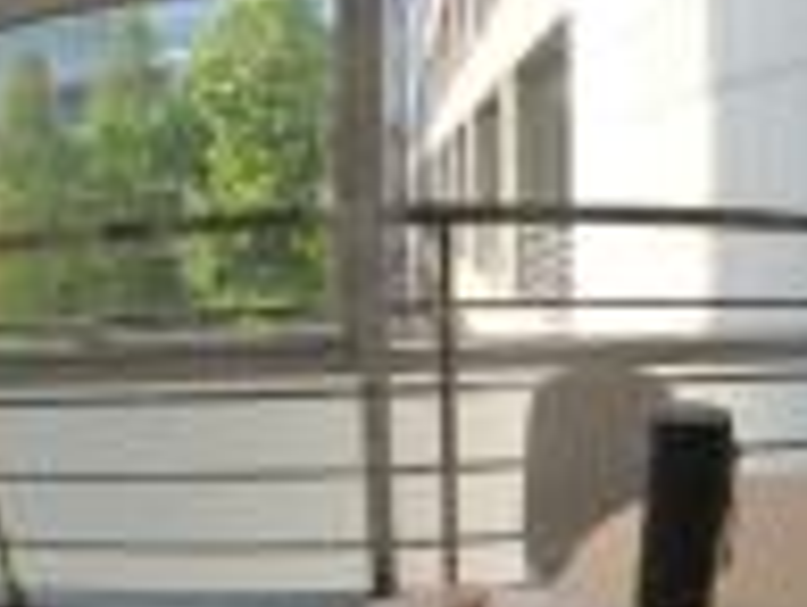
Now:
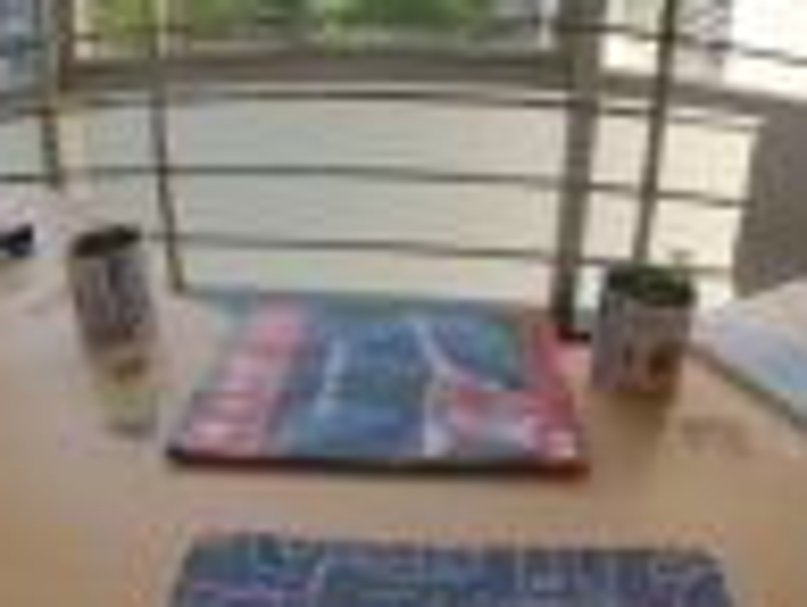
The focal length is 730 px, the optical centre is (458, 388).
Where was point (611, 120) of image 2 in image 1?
[403, 400]
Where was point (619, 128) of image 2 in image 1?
[413, 407]
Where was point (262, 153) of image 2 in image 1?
[75, 458]
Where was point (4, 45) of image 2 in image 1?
out of view
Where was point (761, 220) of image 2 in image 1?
[547, 490]
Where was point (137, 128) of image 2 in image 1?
out of view
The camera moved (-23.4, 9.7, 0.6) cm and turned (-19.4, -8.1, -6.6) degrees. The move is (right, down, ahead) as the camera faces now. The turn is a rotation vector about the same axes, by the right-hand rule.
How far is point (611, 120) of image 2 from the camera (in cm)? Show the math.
Same point in image 1: (403, 400)
Lens distortion: too large to triangulate
Estimated depth ≈ 176.1 cm
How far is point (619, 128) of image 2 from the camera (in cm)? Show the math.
Same point in image 1: (413, 407)
Lens distortion: too large to triangulate
Estimated depth ≈ 176.9 cm
